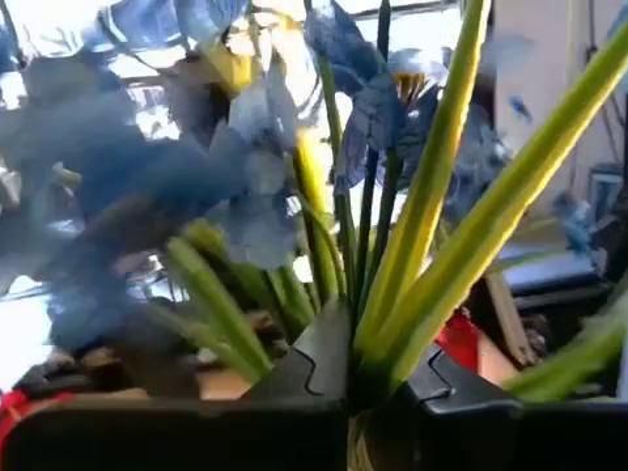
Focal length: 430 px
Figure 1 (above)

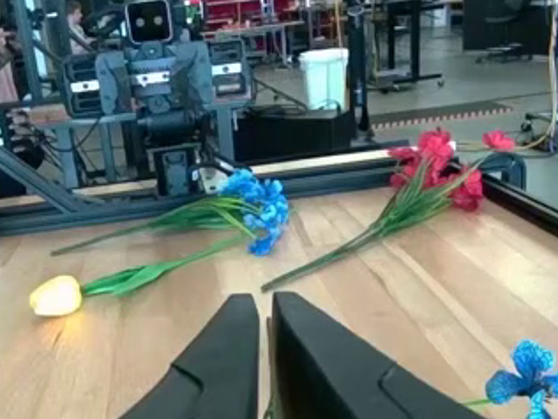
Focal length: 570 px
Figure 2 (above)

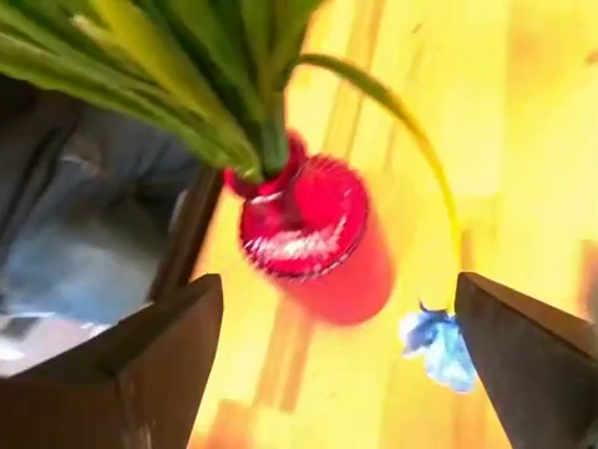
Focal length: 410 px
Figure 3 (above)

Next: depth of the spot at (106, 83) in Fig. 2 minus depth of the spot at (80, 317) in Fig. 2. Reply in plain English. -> It's 0.077 meters deeper.
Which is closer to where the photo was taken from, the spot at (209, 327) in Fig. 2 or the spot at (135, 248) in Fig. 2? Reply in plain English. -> It looks like the spot at (209, 327) in Fig. 2 is nearer.
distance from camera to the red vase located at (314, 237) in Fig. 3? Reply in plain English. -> About 0.153 meters.
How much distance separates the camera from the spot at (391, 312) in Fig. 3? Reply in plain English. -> It's 0.235 meters away.
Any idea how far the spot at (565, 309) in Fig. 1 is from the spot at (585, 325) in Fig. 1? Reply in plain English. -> 0.048 meters or so.
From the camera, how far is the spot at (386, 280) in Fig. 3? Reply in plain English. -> Roughly 0.220 meters.
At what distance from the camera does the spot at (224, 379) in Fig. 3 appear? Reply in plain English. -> Close to 0.254 meters.
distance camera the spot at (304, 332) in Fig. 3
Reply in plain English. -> That's 0.249 meters.
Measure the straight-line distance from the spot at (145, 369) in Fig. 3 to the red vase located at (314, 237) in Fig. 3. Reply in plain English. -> The distance is about 0.095 meters.
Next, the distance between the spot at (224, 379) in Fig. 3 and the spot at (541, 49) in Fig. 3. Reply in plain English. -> About 0.307 meters, straight-line.
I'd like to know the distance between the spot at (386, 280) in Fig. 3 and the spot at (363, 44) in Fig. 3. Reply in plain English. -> Close to 0.213 meters.
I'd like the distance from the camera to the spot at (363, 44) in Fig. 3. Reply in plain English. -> Roughly 0.333 meters from the viewpoint.
